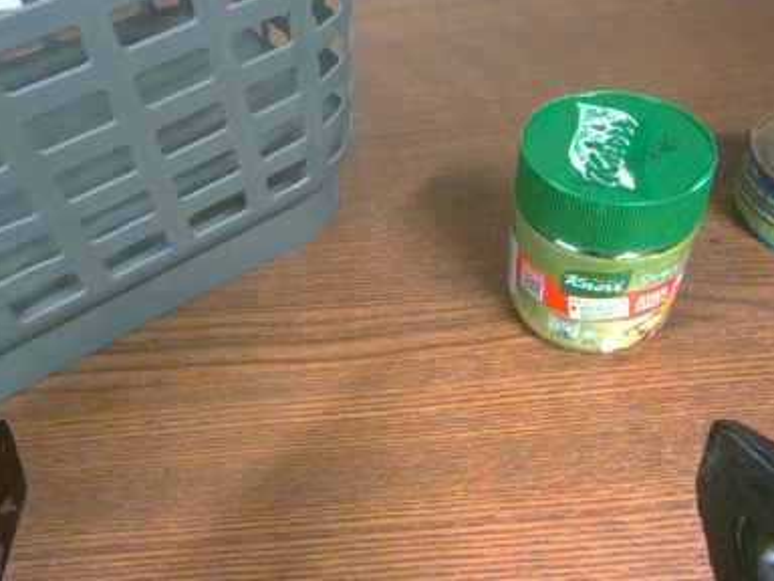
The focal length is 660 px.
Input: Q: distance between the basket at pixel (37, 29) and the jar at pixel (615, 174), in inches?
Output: ~7.3 inches
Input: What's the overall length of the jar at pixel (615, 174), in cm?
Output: ~10.1 centimeters
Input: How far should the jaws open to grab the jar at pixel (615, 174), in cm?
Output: ~6.2 centimeters
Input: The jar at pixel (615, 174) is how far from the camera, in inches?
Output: ~8.6 inches
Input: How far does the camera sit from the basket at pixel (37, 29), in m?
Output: ~0.188 meters
